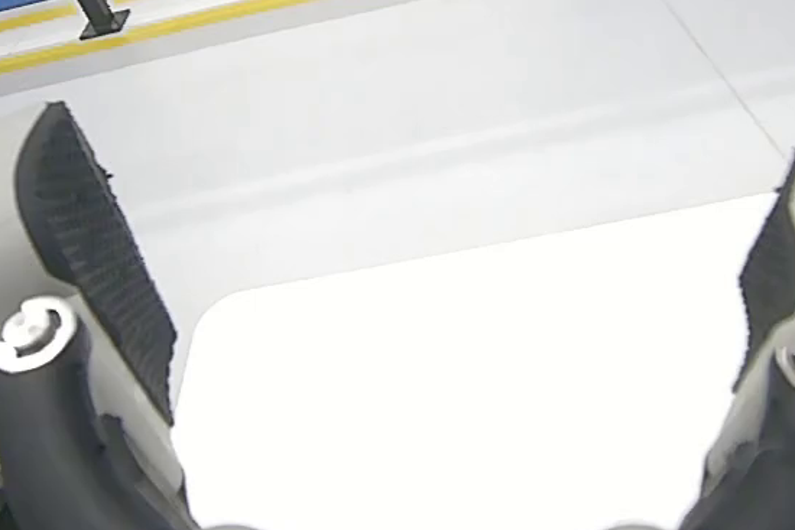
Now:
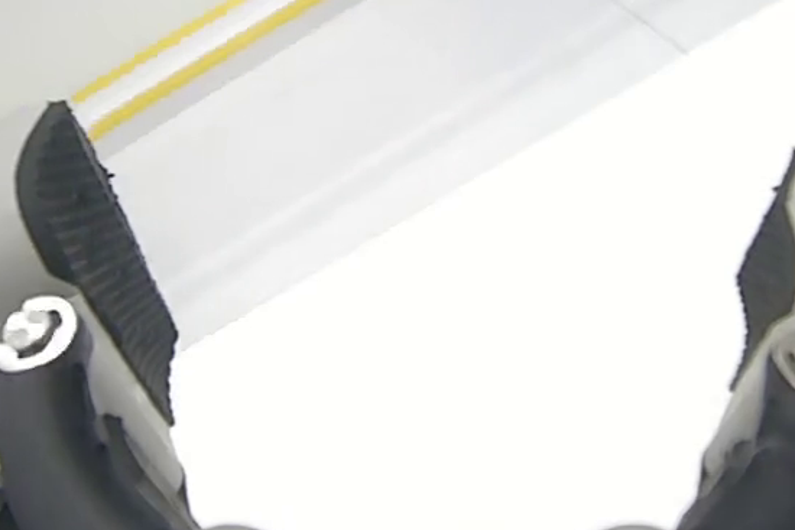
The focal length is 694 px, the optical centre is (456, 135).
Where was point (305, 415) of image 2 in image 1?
[359, 406]
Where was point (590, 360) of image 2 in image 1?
[675, 460]
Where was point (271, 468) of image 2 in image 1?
[311, 448]
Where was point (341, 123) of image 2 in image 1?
[413, 100]
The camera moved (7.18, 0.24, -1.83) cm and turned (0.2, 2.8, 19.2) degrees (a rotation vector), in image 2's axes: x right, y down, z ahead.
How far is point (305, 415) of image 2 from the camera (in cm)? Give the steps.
Same point in image 1: (359, 406)
Lens distortion: small
Corrected for the turn = (359, 406) rotated by (-0.2, -2.8, -19.2) degrees = (421, 433)
Shift in x = 421 - 305 = 116 px
Pixels from centre = 421 - 456 = -35 px
Depth = (focal length × move right - pixels from centre × move ahead) / shift = (694 × 7.18 - (-35) × (-1.83)) / 116 = (4982.92 - 64.05) / 116 = 4918.87 / 116 = 42.4 cm
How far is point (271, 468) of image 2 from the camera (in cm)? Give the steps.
Same point in image 1: (311, 448)
Lens distortion: small
Corrected for the turn = (311, 448) rotated by (-0.2, -2.8, -19.2) degrees = (389, 490)
Shift in x = 389 - 271 = 118 px
Pixels from centre = 389 - 456 = -67 px
Depth = (focal length × move right - pixels from centre × move ahead) / shift = (694 × 7.18 - (-67) × (-1.83)) / 118 = (4982.92 - 122.61) / 118 = 4860.31 / 118 = 41.2 cm
